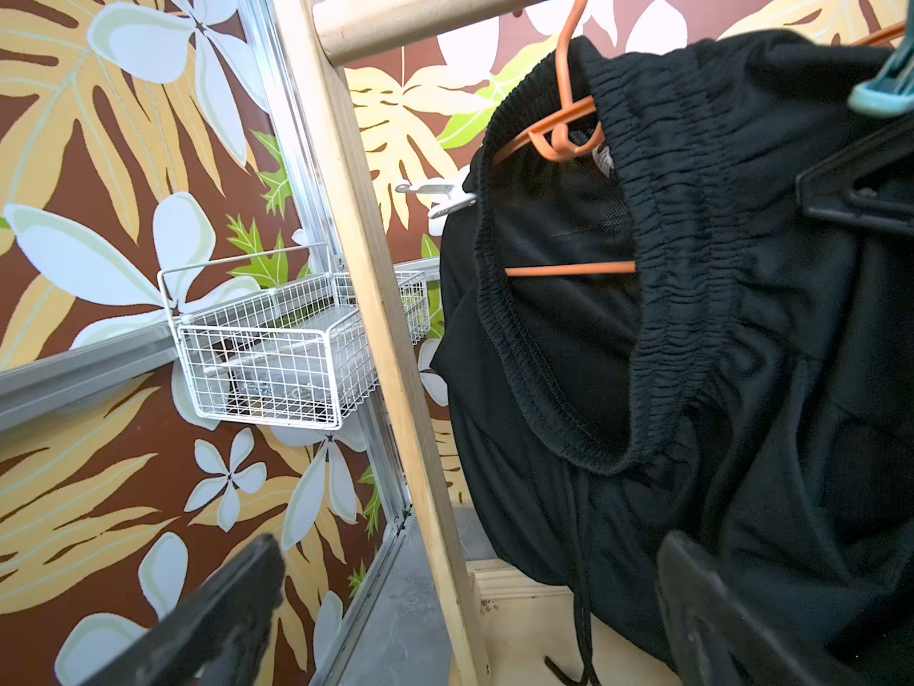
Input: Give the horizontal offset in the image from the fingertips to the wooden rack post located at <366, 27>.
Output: Probably 2.3 in to the left.
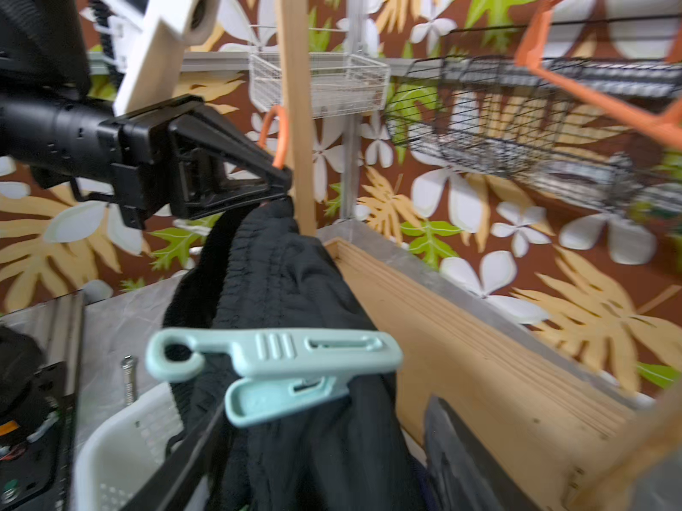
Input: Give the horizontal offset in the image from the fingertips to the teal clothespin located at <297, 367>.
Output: Probably 0.5 in to the left.
